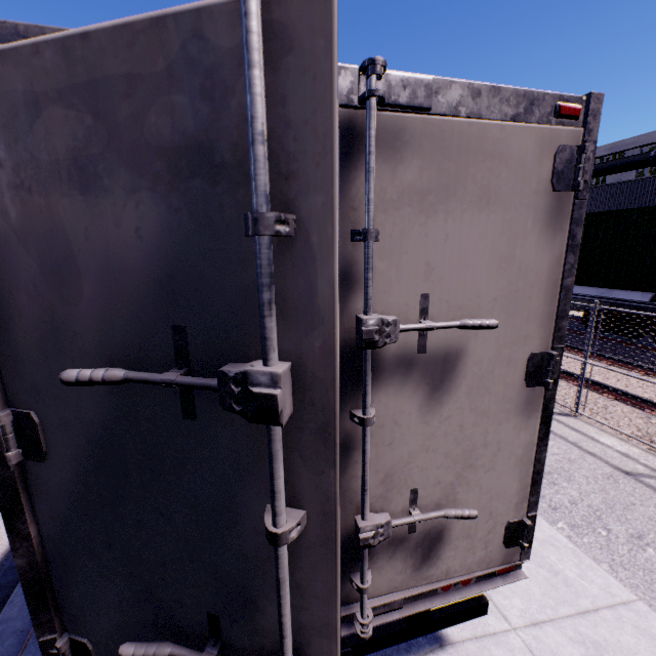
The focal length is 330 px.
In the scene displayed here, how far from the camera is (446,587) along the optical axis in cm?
210

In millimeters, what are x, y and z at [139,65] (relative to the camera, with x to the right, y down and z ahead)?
(-470, -656, 819)

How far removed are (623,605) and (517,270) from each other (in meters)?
3.33

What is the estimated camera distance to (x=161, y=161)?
2.83 feet

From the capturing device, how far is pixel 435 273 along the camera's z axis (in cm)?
158

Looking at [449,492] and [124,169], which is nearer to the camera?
[124,169]

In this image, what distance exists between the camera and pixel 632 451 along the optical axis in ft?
17.0

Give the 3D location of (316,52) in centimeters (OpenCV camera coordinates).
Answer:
(-3, -60, 72)

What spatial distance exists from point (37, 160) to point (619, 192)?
2524cm

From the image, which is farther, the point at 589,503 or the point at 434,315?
the point at 589,503

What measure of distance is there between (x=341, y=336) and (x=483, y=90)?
4.08 ft

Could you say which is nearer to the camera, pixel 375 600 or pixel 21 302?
pixel 21 302

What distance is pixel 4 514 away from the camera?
4.24 feet

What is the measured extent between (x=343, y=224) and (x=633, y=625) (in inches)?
156

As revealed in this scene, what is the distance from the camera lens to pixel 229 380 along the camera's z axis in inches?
33.9

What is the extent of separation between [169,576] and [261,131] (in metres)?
1.52

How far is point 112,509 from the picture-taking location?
1223mm

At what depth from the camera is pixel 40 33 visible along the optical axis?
1.03 metres

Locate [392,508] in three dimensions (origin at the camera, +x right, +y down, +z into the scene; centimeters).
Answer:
(36, 101, 184)

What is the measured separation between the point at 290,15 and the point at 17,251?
3.49 feet

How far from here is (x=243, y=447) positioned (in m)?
1.01

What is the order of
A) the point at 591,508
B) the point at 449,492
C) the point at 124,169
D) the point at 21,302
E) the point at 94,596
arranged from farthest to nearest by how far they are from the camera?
1. the point at 591,508
2. the point at 449,492
3. the point at 94,596
4. the point at 21,302
5. the point at 124,169

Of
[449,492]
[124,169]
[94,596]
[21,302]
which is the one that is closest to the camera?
[124,169]
